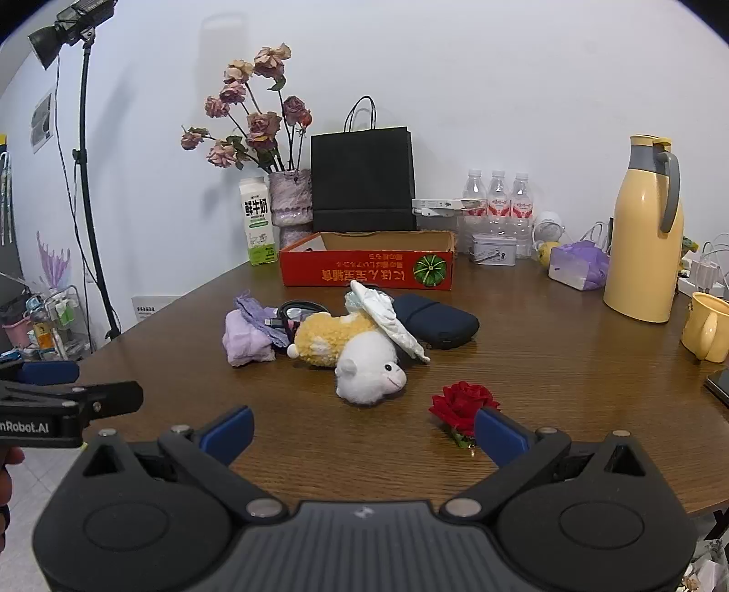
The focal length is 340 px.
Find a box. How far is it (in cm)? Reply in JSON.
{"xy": [416, 260], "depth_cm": 57.3}
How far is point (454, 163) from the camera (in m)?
0.787
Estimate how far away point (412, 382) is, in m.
0.341
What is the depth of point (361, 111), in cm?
77.9
